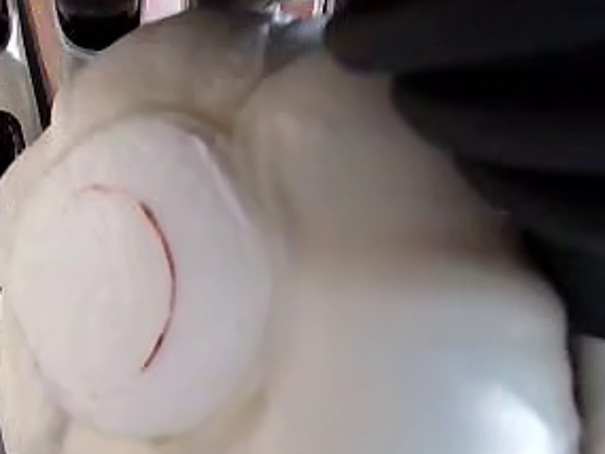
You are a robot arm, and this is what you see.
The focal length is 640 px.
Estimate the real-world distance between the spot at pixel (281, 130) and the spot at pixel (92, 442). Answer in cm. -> approximately 4.7 cm
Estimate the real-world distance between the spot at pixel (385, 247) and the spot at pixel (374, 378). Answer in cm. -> approximately 1.5 cm
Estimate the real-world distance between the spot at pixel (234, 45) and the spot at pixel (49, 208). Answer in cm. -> approximately 3.2 cm
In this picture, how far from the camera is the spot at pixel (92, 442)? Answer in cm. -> approximately 8.0 cm
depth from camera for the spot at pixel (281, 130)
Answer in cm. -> approximately 7.9 cm
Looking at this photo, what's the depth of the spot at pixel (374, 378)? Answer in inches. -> approximately 2.8 in
